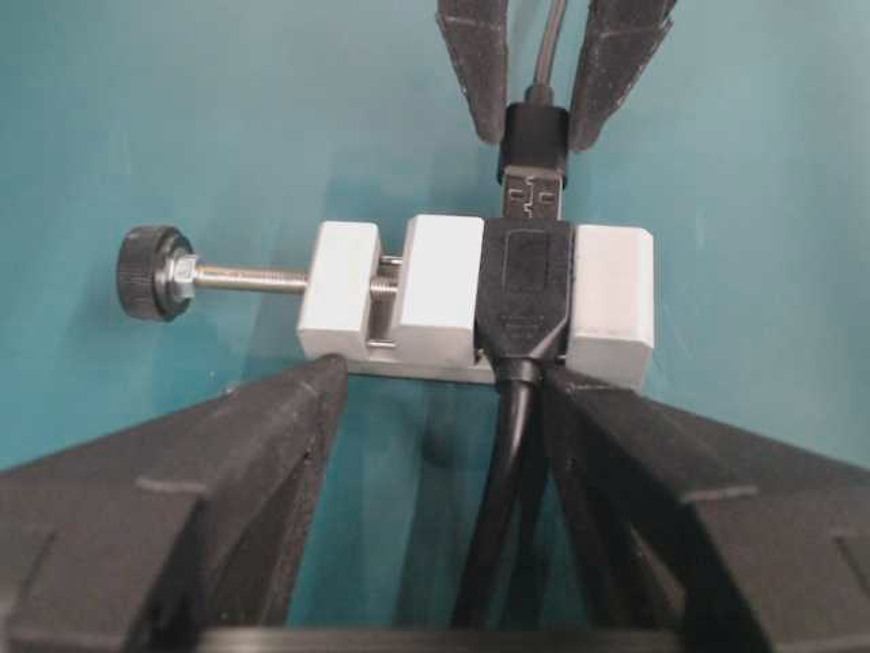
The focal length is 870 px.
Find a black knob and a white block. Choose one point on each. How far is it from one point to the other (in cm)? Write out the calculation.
Black knob: pixel (150, 248), depth ≈ 13.8 cm
White block: pixel (612, 336), depth ≈ 14.7 cm
Difference in the image plane ≈ 7.7 cm
Depth difference = 14.7 - 13.8 = 0.9 cm
Straight-line distance = sqrt(difference in the image plane^2 + depth difference^2) = sqrt(7.7^2 + 0.9^2) = 7.8 cm
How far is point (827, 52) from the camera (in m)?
0.190
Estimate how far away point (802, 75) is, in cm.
18.7
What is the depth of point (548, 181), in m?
0.163
